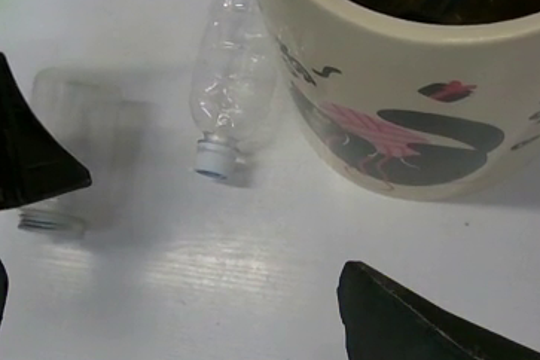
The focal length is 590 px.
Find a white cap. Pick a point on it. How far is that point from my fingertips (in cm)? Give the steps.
Where the fingertips would meet: pixel (168, 274), depth ≈ 14.9 cm
White cap: pixel (216, 158), depth ≈ 42.8 cm
Forward = object depth - fingertip depth = 42.8 - 14.9 = 27.9 cm
Right of the fingertips ≈ 2.4 cm
Down from the fingertips ≈ -4.9 cm
Distance = √(forward² + right² + down²) = √(27.9² + 2.4² + (-4.9)²) = 28.4 cm
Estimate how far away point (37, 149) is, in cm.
38.9
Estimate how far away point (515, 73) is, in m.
0.210
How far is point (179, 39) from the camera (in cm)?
50.3
